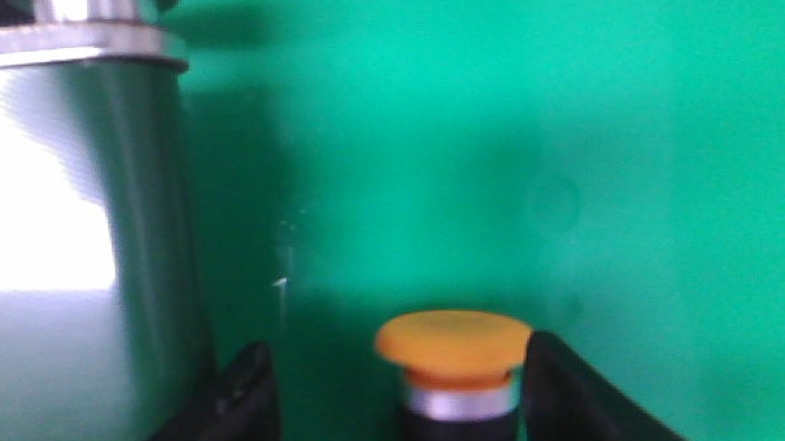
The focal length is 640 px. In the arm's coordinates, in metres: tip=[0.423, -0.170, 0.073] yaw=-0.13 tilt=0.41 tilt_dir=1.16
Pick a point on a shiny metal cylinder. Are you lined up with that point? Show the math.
Shiny metal cylinder: pixel (72, 244)
Going straight down, the gripper lands at: (400, 372)
Offset right in the image: about -0.055 m
Offset up in the image: about 0.028 m
Image right, in the arm's axes = (cos(yaw), sin(yaw)) = (cos(-0.13), sin(-0.13)) = (0.992, -0.130)
Image up, in the arm's axes = (-sin(yaw), cos(yaw)) = (0.130, 0.992)
Move = offset right * image right + offset up * image up = -0.055 * (0.992, -0.130) + 0.028 * (0.130, 0.992) = (-0.051, 0.035) m
Target = tip + move = (0.423, -0.170) + (-0.051, 0.035) = (0.372, -0.135) m
Length of the move = sqrt((-0.051)^2 + 0.035^2) = 0.062 m
Lined up (within 0.02 m)? 0.062 >= 0.02, so no
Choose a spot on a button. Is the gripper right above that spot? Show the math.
Button: pixel (450, 366)
Going straight down, the gripper lands at: (400, 372)
Offset right in the image: about 0.010 m
Offset up in the image: about 0.002 m
Image right, in the arm's axes = (cos(yaw), sin(yaw)) = (cos(-0.13), sin(-0.13)) = (0.992, -0.130)
Image up, in the arm's axes = (-sin(yaw), cos(yaw)) = (0.130, 0.992)
Move = offset right * image right + offset up * image up = 0.010 * (0.992, -0.130) + 0.002 * (0.130, 0.992) = (0.010, 0.001) m
Target = tip + move = (0.423, -0.170) + (0.010, 0.001) = (0.433, -0.169) m
Length of the move = sqrt(0.010^2 + 0.001^2) = 0.010 m
Lined up (within 0.02 m)? 0.010 < 0.02, so yes
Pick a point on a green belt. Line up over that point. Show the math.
Green belt: pixel (502, 114)
Going straight down, the gripper lands at: (400, 372)
Offset right in the image: about 0.031 m
Offset up in the image: about 0.058 m
Image right, in the arm's axes = (cos(yaw), sin(yaw)) = (cos(-0.13), sin(-0.13)) = (0.992, -0.130)
Image up, in the arm's axes = (-sin(yaw), cos(yaw)) = (0.130, 0.992)
Move = offset right * image right + offset up * image up = 0.031 * (0.992, -0.130) + 0.058 * (0.130, 0.992) = (0.038, 0.054) m
Target = tip + move = (0.423, -0.170) + (0.038, 0.054) = (0.461, -0.116) m
Length of the move = sqrt(0.038^2 + 0.054^2) = 0.066 m
Lined up already (within 0.02 m)? 0.066 >= 0.02, so no
